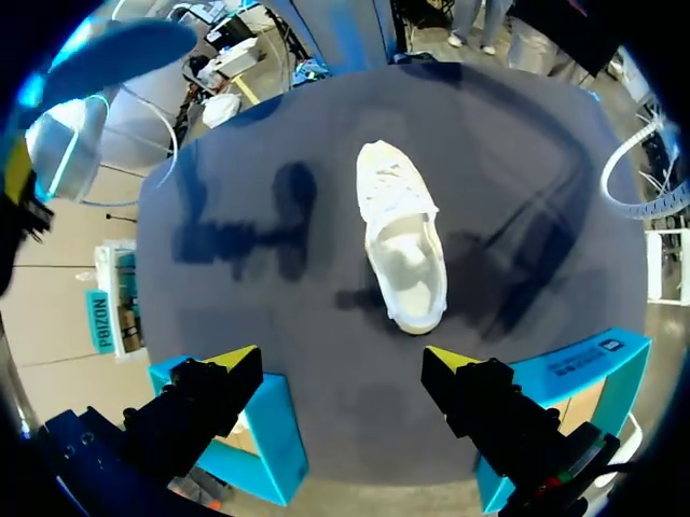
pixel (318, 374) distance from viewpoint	389 millimeters
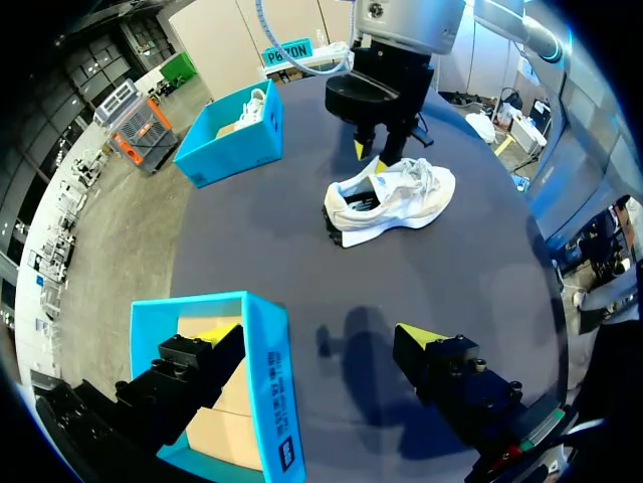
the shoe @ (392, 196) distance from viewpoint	318 millimeters
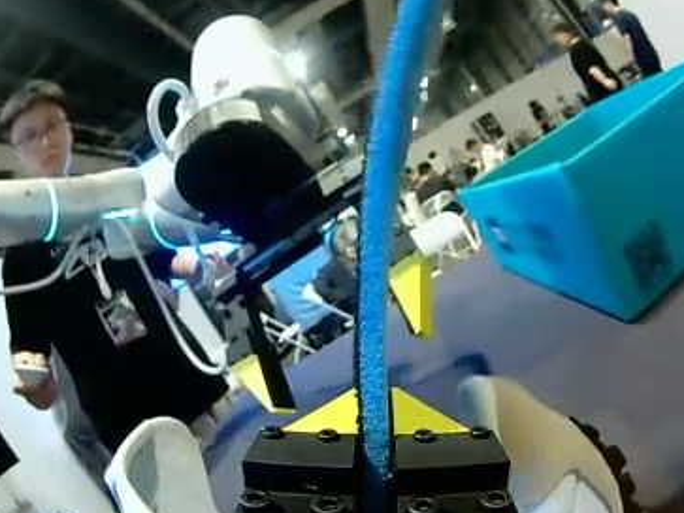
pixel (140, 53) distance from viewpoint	4934 millimeters
